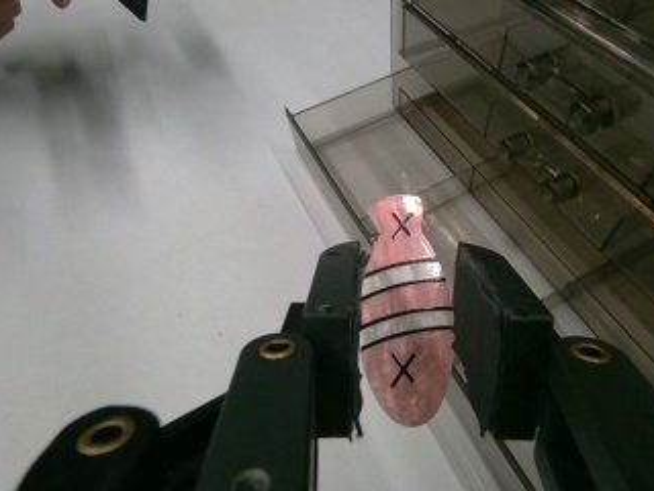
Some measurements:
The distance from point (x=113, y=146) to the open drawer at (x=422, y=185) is nineteen centimetres.
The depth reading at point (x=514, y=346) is seven centimetres.
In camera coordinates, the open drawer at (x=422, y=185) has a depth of twenty-three centimetres.
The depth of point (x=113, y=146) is twenty-nine centimetres.
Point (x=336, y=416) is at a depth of seven centimetres.
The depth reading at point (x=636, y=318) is seventeen centimetres.
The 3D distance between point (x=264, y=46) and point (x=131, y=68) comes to ten centimetres.
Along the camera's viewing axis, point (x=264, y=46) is thirty-three centimetres out.
